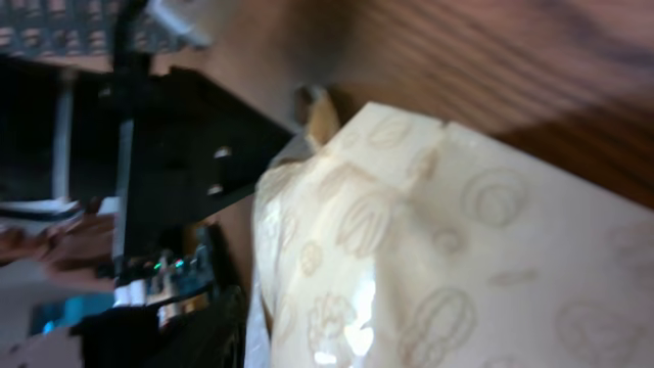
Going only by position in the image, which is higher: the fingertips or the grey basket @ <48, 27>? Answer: The grey basket @ <48, 27>
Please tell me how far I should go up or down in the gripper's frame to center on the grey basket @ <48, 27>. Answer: Up: 0.076 meters
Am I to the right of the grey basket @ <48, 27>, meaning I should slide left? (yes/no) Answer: Yes
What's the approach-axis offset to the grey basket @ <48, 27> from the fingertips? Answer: ~0.275 meters
